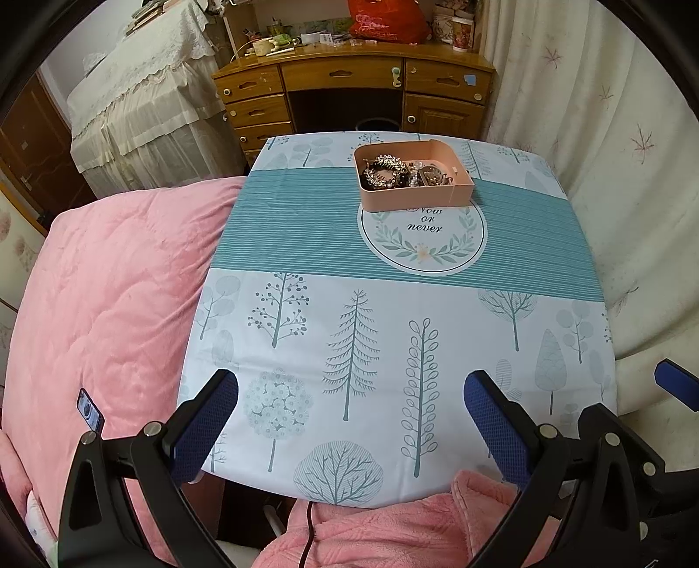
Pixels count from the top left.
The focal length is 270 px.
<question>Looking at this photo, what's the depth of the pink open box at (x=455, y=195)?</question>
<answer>Around 374 millimeters</answer>
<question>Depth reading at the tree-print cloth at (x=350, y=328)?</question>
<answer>Around 331 millimeters</answer>
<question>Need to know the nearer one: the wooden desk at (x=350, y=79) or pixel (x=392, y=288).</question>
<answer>Pixel (x=392, y=288)</answer>
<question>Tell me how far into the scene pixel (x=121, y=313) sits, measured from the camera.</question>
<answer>Around 521 millimeters</answer>
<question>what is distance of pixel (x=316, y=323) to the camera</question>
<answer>Around 336 millimeters</answer>
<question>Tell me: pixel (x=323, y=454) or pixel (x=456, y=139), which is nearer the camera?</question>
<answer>Pixel (x=323, y=454)</answer>
